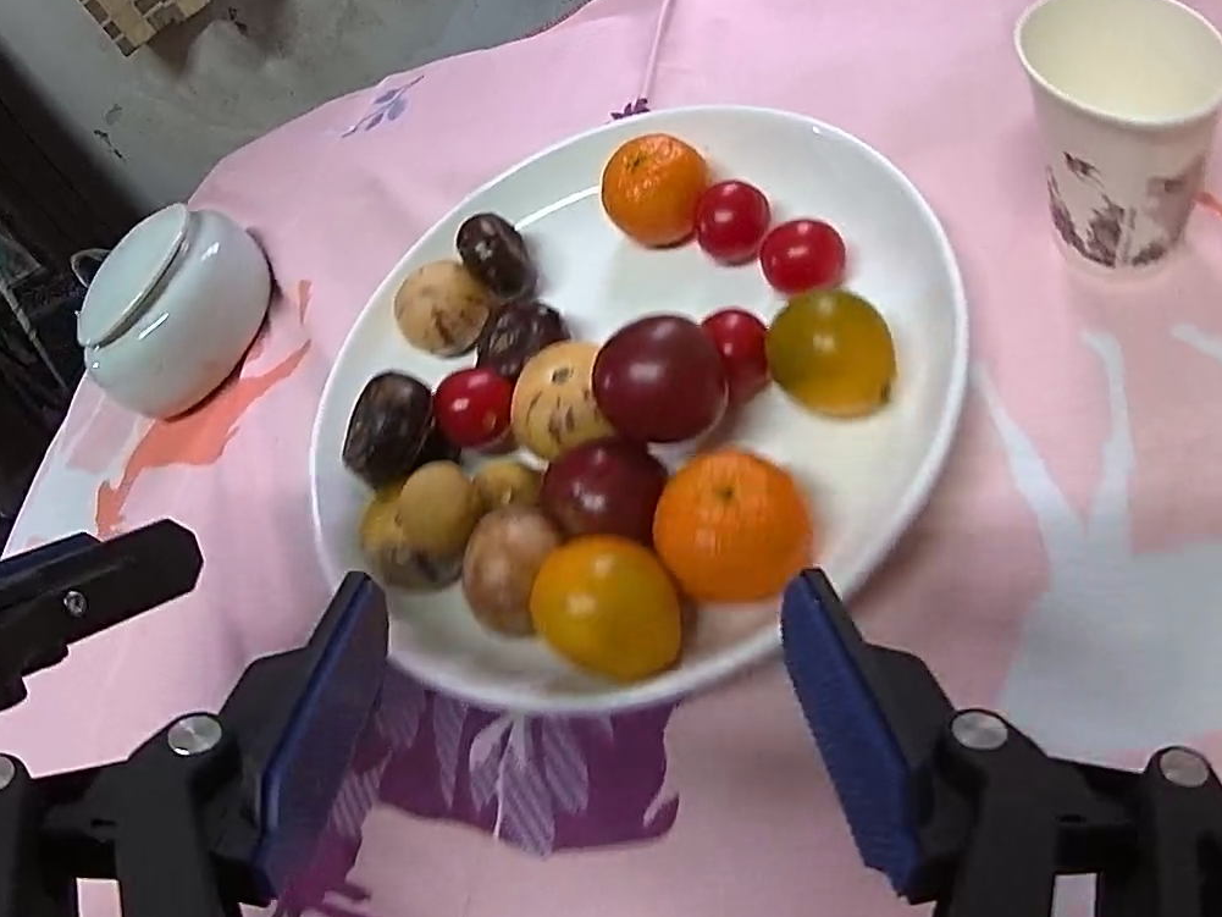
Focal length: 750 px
### In this frame rotated by 180 degrees, is the cup to the left or right of the yellow-orange fruit located at [606, 608]?
[A] left
[B] right
A

### After rotating the image 180 degrees, would the cup be shown lower than the yellow-orange fruit located at [606, 608]?
[A] no
[B] yes
B

### Which direction, left or right as seen in the image, should the yellow-orange fruit located at [606, 608] be nudged to get it farther from the cup?
[A] right
[B] left
B

### If the items were listed from top to bottom as they appear in the image, would the cup come after the yellow-orange fruit located at [606, 608]?
[A] no
[B] yes
A

